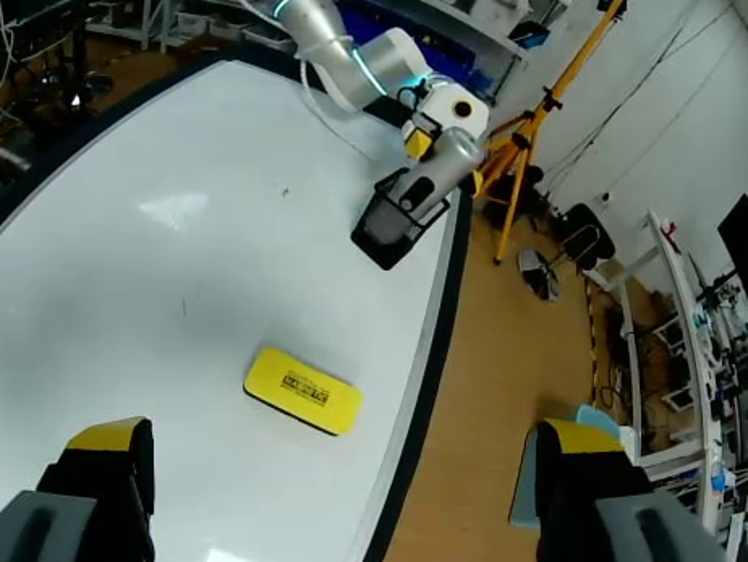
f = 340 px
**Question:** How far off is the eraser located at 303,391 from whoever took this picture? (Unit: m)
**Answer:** roughly 0.306 m

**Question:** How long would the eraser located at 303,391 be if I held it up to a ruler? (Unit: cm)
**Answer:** roughly 11.2 cm

